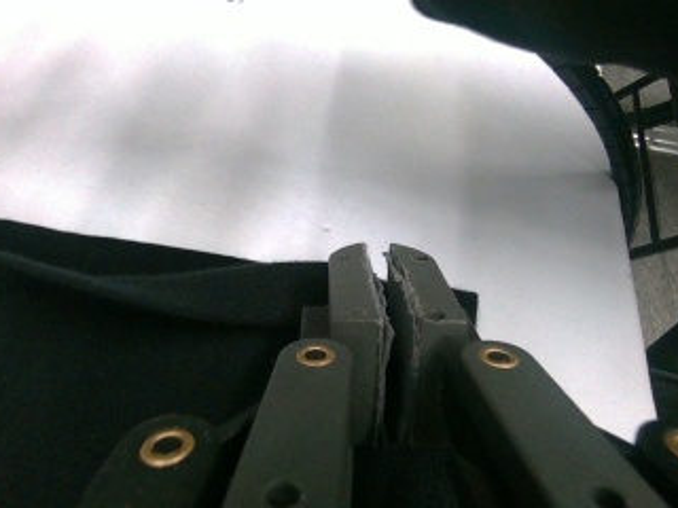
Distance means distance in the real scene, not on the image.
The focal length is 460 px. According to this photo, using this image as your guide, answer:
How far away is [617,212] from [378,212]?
102mm

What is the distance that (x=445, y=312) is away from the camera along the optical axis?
84 mm

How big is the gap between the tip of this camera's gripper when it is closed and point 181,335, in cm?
7.2

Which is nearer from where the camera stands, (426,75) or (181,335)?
(181,335)

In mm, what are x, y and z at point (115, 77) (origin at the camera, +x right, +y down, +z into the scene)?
(-102, -81, 208)

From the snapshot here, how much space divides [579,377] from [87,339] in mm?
163

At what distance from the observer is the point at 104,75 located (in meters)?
0.209

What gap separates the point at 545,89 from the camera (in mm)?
226

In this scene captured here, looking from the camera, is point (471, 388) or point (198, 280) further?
point (198, 280)

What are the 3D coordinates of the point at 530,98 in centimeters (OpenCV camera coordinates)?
(9.3, -7.6, 22.2)

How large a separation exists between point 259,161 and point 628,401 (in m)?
0.162

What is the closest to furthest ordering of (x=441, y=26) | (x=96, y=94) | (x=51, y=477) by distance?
(x=51, y=477) < (x=96, y=94) < (x=441, y=26)

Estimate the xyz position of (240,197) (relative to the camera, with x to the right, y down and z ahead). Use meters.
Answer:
(-0.039, -0.022, 0.183)

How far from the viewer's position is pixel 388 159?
0.197m

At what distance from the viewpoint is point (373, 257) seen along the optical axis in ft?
0.571

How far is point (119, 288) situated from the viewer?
0.153 meters

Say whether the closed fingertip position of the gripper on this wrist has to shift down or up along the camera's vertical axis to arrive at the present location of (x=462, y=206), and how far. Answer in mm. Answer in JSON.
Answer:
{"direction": "up", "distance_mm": 27}

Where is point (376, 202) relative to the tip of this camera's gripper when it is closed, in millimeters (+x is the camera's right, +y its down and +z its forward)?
(6, -29, 73)

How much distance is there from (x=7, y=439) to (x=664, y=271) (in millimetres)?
1084

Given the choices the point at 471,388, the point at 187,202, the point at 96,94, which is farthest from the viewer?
the point at 96,94

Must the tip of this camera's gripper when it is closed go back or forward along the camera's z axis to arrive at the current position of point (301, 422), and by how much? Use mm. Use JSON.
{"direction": "back", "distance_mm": 55}

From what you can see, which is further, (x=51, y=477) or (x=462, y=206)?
(x=462, y=206)

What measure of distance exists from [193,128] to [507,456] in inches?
7.19

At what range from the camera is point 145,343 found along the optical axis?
14.7 centimetres

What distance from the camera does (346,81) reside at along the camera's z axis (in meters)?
0.218

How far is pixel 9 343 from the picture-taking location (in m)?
0.144

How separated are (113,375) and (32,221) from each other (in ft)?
0.241
